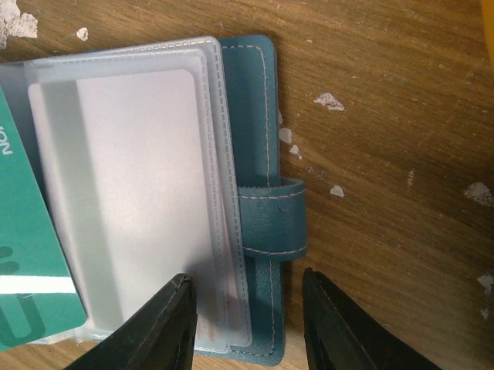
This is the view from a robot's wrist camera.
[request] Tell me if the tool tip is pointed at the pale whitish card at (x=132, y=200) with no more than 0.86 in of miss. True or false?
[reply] false
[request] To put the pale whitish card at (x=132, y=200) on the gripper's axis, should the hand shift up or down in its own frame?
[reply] up
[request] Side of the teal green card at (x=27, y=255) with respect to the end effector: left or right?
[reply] left
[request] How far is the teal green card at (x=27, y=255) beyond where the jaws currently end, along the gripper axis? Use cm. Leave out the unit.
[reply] 0.7
